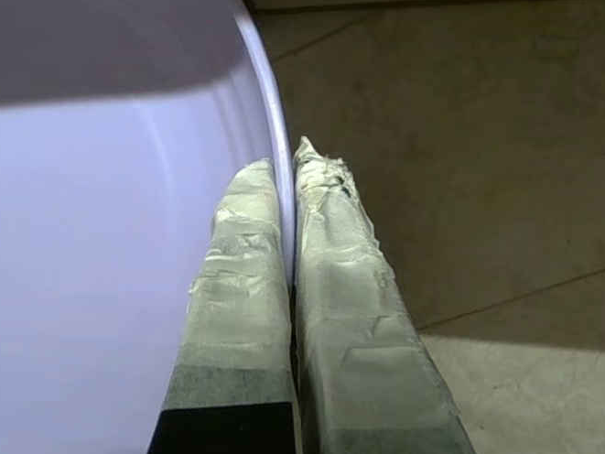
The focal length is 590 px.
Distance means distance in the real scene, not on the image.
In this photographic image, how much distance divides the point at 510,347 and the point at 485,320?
35mm

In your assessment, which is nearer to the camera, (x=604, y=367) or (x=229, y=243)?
(x=229, y=243)

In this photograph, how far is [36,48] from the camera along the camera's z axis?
0.548 ft

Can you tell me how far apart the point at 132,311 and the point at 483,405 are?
56.5cm

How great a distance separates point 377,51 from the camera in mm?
649

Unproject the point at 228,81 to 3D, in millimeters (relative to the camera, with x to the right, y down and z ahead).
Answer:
(-19, -36, 143)

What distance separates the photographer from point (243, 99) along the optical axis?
139 mm

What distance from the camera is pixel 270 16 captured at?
26.18 inches

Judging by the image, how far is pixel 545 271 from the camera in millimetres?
630

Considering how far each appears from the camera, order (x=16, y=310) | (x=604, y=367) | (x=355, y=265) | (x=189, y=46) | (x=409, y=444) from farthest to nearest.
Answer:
(x=604, y=367) → (x=16, y=310) → (x=189, y=46) → (x=355, y=265) → (x=409, y=444)

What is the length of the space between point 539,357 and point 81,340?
567 mm

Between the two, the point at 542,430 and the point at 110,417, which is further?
the point at 542,430

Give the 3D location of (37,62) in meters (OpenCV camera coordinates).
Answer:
(-0.080, -0.049, 0.167)

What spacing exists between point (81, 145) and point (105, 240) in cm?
2.9

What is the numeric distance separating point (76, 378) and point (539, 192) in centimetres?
55.7

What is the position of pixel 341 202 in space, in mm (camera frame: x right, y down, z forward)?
(7, -5, 114)

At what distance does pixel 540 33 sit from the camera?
616 millimetres

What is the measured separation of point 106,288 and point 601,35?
23.55 inches

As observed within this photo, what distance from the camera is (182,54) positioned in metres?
0.149

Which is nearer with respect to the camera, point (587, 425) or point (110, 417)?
point (110, 417)

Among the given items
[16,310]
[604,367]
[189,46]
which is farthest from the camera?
[604,367]

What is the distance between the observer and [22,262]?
0.170 meters

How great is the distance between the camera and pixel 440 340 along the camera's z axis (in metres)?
0.652
